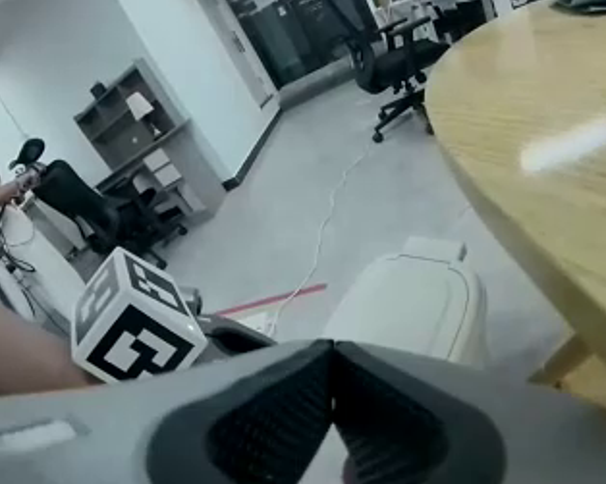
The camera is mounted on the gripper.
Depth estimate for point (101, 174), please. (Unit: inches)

I'd estimate 97.7 inches.

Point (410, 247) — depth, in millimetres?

485 millimetres, roughly.

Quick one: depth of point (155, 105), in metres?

That's 1.964 metres.

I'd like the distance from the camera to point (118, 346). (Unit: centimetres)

Roughly 17.1 centimetres from the viewpoint.

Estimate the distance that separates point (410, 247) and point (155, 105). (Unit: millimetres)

approx 2239 millimetres

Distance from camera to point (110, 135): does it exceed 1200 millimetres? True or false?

true

